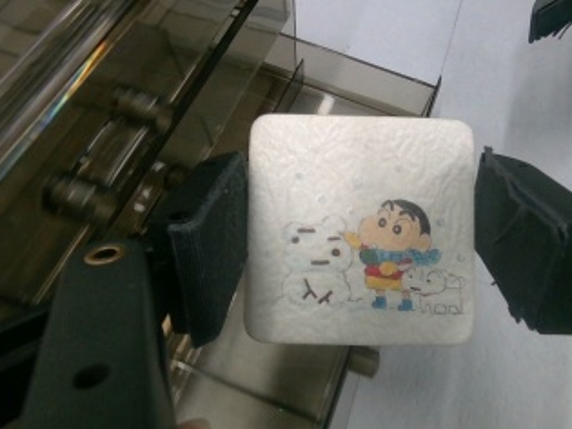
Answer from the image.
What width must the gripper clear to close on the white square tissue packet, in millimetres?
52
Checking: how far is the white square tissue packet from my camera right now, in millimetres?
92
